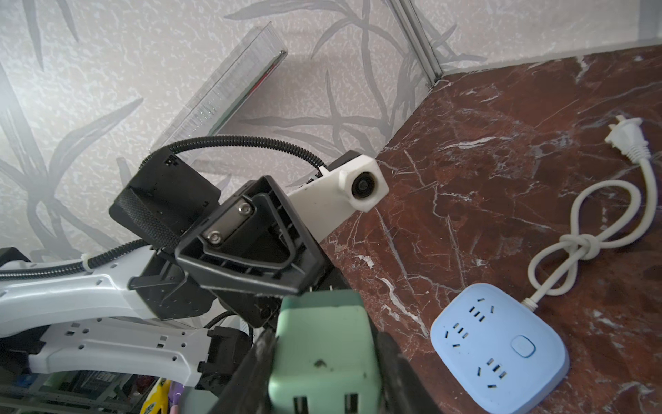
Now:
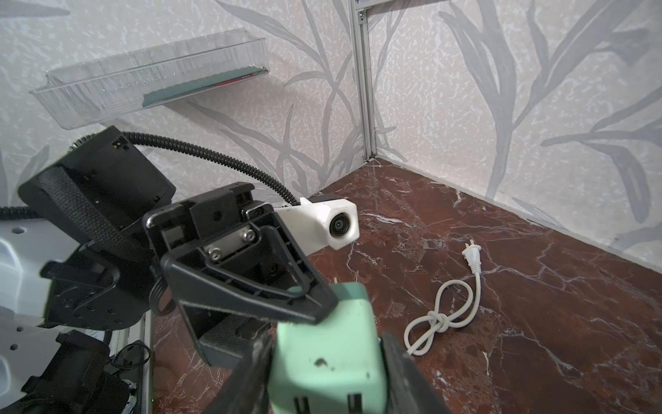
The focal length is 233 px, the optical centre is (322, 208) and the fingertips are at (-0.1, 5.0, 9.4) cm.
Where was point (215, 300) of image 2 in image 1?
[218, 282]
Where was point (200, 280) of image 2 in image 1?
[198, 267]
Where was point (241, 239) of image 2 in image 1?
[241, 215]
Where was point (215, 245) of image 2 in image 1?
[214, 228]
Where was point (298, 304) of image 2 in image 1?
[286, 275]
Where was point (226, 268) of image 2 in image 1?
[224, 250]
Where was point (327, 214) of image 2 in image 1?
[344, 180]
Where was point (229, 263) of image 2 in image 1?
[228, 244]
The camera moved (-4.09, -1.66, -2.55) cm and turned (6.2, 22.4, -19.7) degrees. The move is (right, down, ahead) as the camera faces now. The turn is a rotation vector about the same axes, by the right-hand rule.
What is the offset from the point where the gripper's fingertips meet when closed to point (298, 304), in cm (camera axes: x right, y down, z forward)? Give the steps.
In image 1: (286, 275)
Lens distortion: small
Without the rotation = (286, 275) rotated by (-6.2, -22.4, 19.7) degrees = (147, 280)
Disparity in x = 147 - 298 = -151 px
Pixels from centre = 147 - 322 = -175 px
Depth = (focal length * move right - pixels from centre * move ahead) / disparity = (233 * (-4.09) - (-175) * (-2.55)) / (-151) = (-952.97 - 446.25) / (-151) = -1399.22 / (-151) = 9.3 cm
Right of the camera: about -1.0 cm
Down from the camera: about 3.5 cm
From the fingertips = (right, down, depth) - fingertips = (-1.0, 3.5, 9.3) - (-0.1, 5.0, 9.4) = (-0.9, -1.5, -0.1) cm
Would closing now pinch that exact spot? maybe
